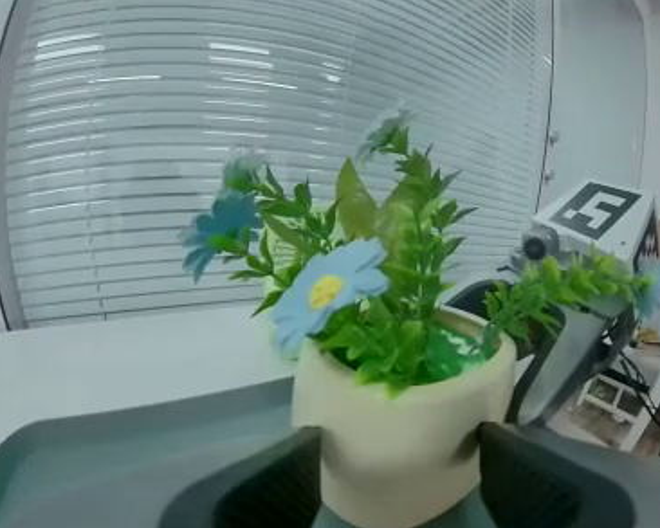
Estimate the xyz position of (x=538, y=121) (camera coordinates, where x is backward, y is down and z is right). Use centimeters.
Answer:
(-43.9, -32.4, 41.9)

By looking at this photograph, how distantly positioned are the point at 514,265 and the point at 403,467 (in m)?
0.178

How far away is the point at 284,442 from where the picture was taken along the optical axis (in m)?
0.071

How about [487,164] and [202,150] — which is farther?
[487,164]

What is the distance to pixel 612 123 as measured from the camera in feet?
1.680

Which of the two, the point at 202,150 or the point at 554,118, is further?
the point at 554,118

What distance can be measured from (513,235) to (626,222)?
0.434m

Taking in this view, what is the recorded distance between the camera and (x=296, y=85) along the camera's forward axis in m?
0.330

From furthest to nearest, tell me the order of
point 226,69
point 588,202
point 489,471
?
point 226,69, point 588,202, point 489,471

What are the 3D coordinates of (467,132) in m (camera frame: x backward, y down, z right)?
(-0.404, -0.234, 0.223)

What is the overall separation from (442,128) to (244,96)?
0.292m

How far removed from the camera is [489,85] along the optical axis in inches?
15.45

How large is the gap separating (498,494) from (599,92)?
3.267 feet

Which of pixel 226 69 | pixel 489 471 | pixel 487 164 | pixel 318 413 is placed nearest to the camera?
pixel 489 471

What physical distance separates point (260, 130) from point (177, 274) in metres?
0.211

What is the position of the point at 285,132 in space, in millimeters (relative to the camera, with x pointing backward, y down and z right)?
(-343, -168, -61)

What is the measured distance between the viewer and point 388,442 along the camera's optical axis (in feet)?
0.243

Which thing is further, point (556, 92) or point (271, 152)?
point (556, 92)

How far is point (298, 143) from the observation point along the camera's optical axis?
35.0 centimetres

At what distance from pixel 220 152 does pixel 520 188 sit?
1.759 ft

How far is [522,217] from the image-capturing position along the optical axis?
484mm

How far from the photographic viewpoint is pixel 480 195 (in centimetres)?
44.1

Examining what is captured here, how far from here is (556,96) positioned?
433mm
